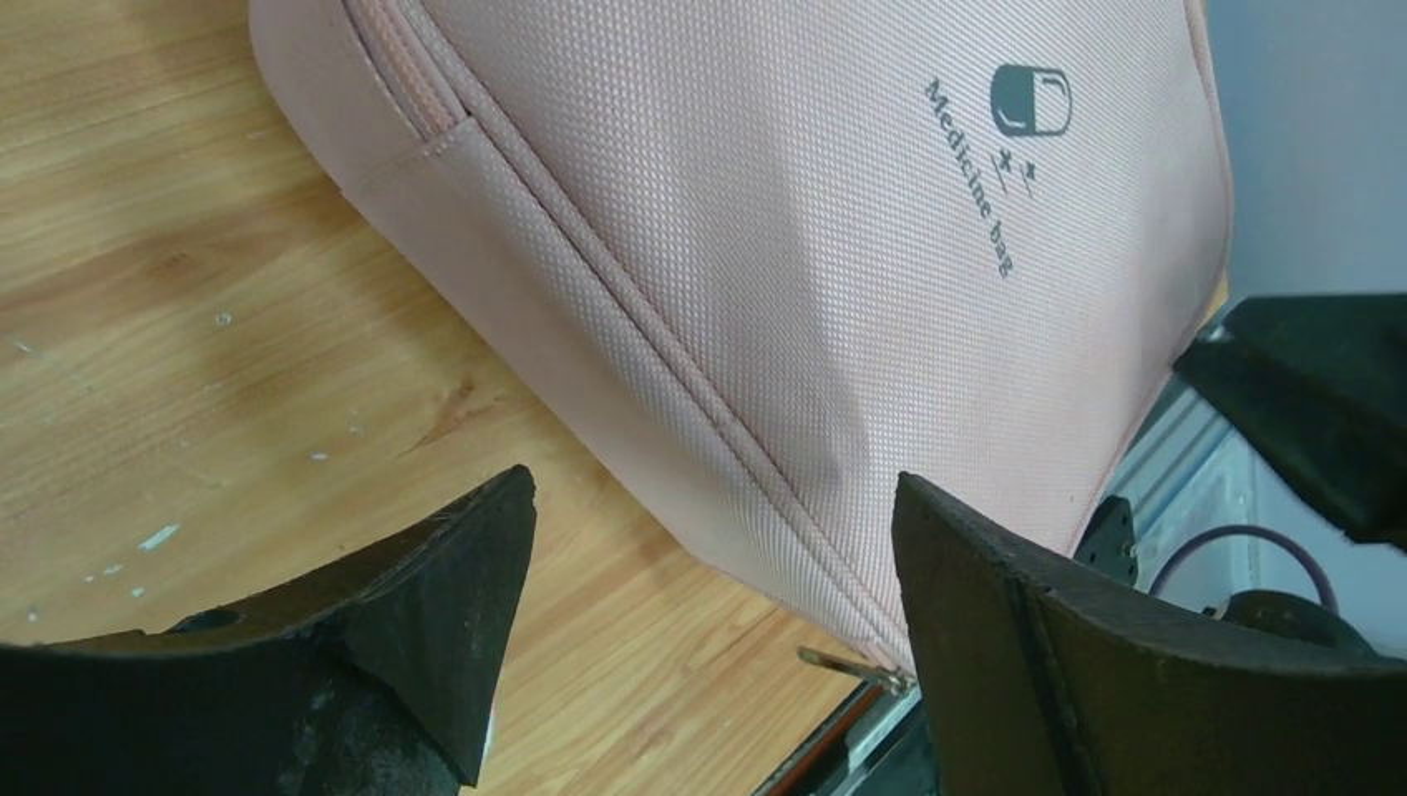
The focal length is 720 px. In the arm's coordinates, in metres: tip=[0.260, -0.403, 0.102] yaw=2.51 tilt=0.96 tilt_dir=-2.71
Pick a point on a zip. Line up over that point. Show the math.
Zip: at (402, 62)
Spot straight below the gripper: (697, 485)
Gap right in the image ≈ -0.058 m
Gap up in the image ≈ 0.073 m
Image right, in the arm's axes = (cos(yaw), sin(yaw)) = (cos(2.51), sin(2.51)) = (-0.807, 0.590)
Image up, in the arm's axes = (-sin(yaw), cos(yaw)) = (-0.590, -0.807)
Move = gap right · image right + gap up · image up = -0.058 · (-0.807, 0.590) + 0.073 · (-0.590, -0.807) = (0.004, -0.093) m
New position = tip + move = (0.260, -0.403) + (0.004, -0.093) = (0.264, -0.496) m
Distance to move = √(0.004² + (-0.093)²) = 0.093 m
Lined up before the move (within 0.02 m)? 0.093 ≥ 0.02, so no
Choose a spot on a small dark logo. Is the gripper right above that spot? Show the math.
Small dark logo: at (1032, 106)
Spot straight below the gripper: (697, 485)
Gap right in the image ≈ 0.087 m
Gap up in the image ≈ 0.090 m
Image right, in the arm's axes = (cos(yaw), sin(yaw)) = (cos(2.51), sin(2.51)) = (-0.807, 0.590)
Image up, in the arm's axes = (-sin(yaw), cos(yaw)) = (-0.590, -0.807)
Move = gap right · image right + gap up · image up = 0.087 · (-0.807, 0.590) + 0.090 · (-0.590, -0.807) = (-0.123, -0.021) m
New position = tip + move = (0.260, -0.403) + (-0.123, -0.021) = (0.137, -0.424) m
Distance to move = √((-0.123)² + (-0.021)²) = 0.125 m
Lined up (within 0.02 m)? 0.125 ≥ 0.02, so no
